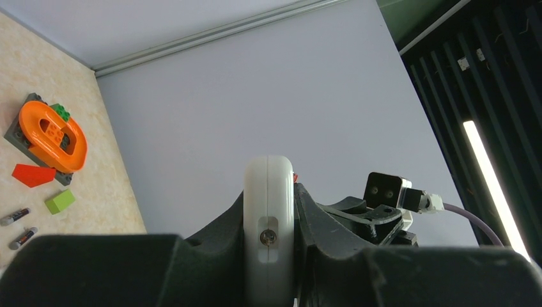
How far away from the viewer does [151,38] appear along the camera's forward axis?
0.80 meters

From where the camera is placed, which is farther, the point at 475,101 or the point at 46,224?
the point at 475,101

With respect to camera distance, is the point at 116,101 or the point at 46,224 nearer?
the point at 46,224

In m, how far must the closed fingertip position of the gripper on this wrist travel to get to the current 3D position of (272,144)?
0.72

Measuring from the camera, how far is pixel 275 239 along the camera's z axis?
0.284 feet

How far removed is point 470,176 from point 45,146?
2755 mm

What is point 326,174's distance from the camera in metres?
0.87

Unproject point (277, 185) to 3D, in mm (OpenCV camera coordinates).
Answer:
(1, 10, 90)

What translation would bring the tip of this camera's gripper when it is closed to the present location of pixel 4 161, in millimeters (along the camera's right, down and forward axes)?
(-397, -8, 251)

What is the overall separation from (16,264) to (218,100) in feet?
2.86

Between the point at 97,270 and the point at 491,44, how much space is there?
2.38 meters

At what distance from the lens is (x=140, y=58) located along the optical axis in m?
0.85

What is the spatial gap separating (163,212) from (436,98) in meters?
2.39

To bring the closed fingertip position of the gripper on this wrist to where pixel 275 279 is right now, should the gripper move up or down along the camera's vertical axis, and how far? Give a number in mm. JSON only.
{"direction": "down", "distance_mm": 19}

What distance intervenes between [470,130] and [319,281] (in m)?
2.60

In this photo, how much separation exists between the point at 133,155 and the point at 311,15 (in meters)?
0.72

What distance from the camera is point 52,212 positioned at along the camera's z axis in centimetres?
45.2

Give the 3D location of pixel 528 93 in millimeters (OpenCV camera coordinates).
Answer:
(1527, -361, 1650)

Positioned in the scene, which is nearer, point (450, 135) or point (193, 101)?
point (193, 101)

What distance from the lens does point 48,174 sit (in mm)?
434

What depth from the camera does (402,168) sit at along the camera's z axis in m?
0.88

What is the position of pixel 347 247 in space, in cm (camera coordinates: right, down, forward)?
(1.9, 2.5, 7.4)

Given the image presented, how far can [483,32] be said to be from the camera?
70.56 inches

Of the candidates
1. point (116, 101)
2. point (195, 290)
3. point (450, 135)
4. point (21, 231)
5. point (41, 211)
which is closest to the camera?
point (195, 290)

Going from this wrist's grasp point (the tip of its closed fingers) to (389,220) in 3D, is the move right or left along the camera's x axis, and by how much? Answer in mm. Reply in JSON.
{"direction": "right", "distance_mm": 100}

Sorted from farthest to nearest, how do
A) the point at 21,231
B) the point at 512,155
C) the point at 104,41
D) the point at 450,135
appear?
the point at 450,135, the point at 512,155, the point at 104,41, the point at 21,231

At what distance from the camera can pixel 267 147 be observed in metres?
0.87
